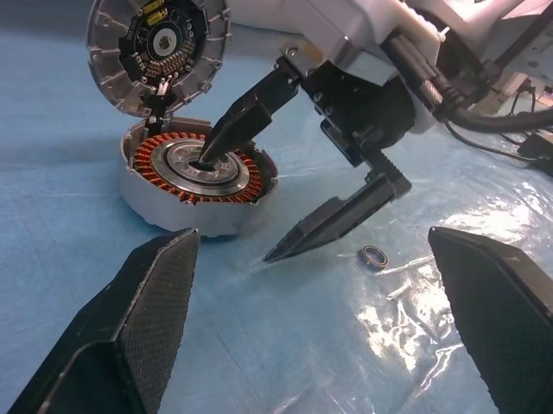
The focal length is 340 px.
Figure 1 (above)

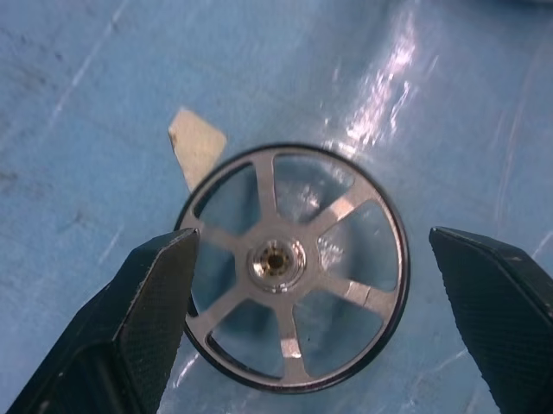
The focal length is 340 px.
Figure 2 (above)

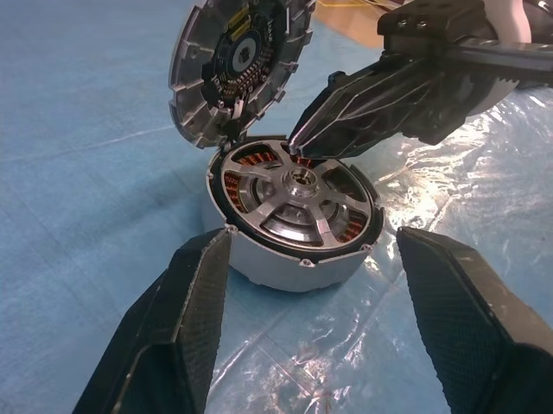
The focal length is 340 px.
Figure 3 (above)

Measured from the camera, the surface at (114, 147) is 20.3 centimeters away.
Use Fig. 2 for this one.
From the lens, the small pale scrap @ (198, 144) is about 14.7 centimeters away.
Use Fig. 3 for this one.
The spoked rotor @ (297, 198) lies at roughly 16.5 centimeters from the camera.
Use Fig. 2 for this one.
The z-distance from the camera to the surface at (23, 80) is 15.0 centimeters.
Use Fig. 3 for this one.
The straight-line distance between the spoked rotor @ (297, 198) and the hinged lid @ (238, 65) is 6.6 centimeters.
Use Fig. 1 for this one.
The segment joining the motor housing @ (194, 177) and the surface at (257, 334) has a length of 9.1 centimeters.
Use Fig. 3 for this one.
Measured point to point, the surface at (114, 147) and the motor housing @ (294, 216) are 12.2 centimeters apart.
